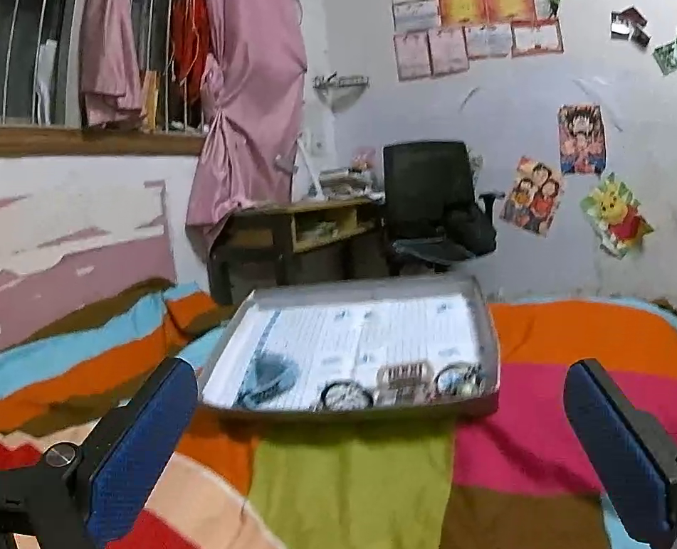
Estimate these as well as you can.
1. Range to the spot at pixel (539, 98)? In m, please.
about 2.0 meters
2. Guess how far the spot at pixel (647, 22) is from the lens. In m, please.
about 1.6 meters
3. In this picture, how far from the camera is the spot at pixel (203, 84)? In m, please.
about 1.5 meters
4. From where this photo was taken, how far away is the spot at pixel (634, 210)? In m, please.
about 1.9 meters
